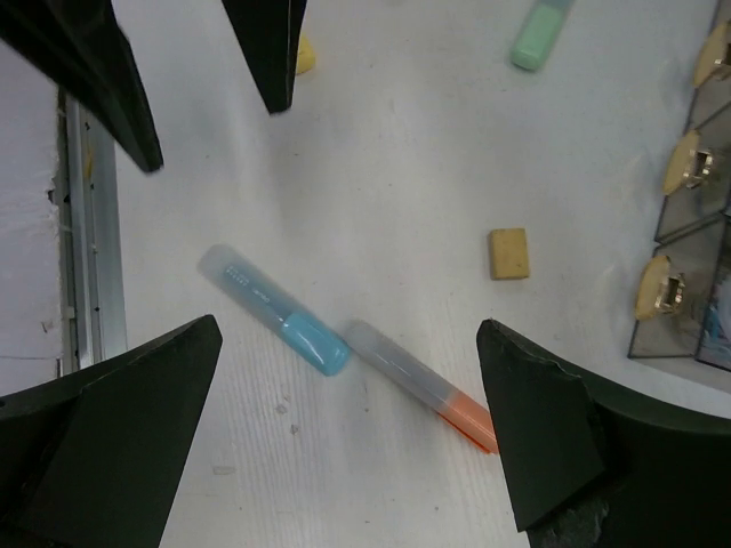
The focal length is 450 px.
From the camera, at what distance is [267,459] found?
0.929 ft

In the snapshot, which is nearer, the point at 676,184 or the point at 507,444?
the point at 507,444

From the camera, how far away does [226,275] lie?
301 mm

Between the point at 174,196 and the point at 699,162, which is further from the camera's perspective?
the point at 174,196

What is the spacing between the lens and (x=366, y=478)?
0.912ft

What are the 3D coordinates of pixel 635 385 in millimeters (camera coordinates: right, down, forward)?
(171, 66, 281)

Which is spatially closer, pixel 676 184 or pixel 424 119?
pixel 676 184

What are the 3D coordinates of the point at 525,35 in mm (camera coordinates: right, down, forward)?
(114, -175, 317)

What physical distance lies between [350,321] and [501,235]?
114 millimetres

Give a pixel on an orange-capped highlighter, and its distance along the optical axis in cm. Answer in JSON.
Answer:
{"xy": [422, 383], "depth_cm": 27.2}

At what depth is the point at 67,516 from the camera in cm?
7.7

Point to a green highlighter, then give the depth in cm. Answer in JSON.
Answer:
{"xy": [539, 34], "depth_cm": 31.5}

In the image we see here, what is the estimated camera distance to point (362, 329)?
0.962 feet

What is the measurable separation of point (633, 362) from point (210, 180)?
31.2 cm

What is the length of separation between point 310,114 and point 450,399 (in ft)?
0.730

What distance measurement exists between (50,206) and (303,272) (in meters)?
0.193

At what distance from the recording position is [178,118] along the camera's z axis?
0.334m

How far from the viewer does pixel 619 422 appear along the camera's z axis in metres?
0.070

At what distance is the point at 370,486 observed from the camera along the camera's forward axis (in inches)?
10.91
